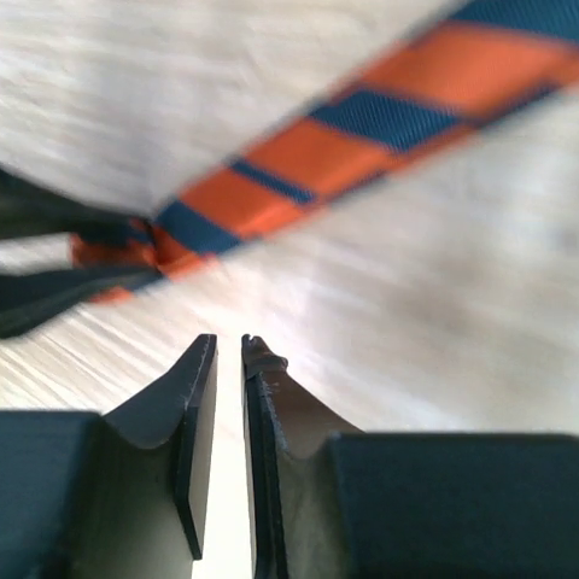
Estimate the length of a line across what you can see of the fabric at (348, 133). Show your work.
True size ≈ 3.7 cm
Endpoints: (329, 94), (372, 182)
Size in pixels = √((372 − 329)² + (182 − 94)²) = 98 px
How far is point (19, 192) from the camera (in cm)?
19.1
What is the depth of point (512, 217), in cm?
15.6
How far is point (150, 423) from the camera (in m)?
0.08
